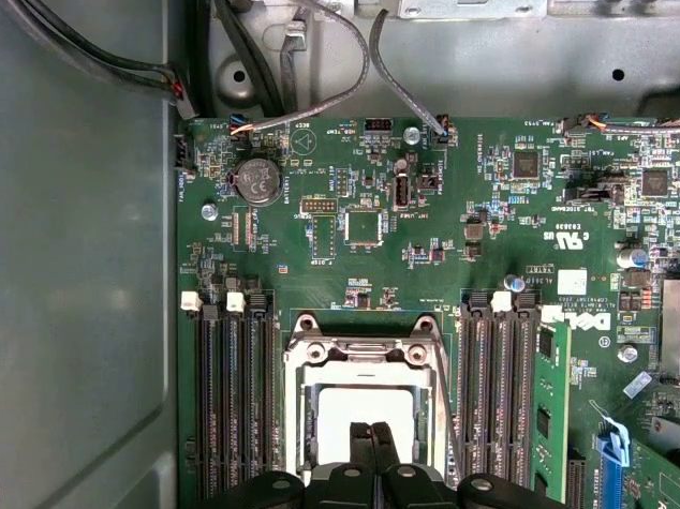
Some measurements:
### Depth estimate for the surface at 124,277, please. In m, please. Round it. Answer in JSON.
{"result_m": 0.16}

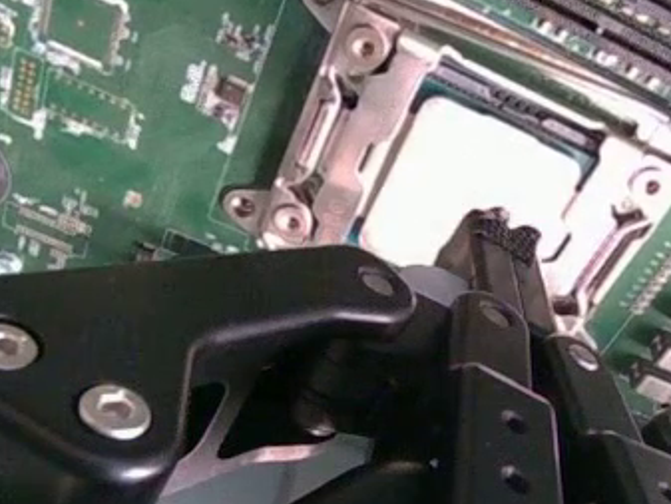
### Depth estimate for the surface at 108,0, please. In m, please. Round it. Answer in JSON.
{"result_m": 0.18}

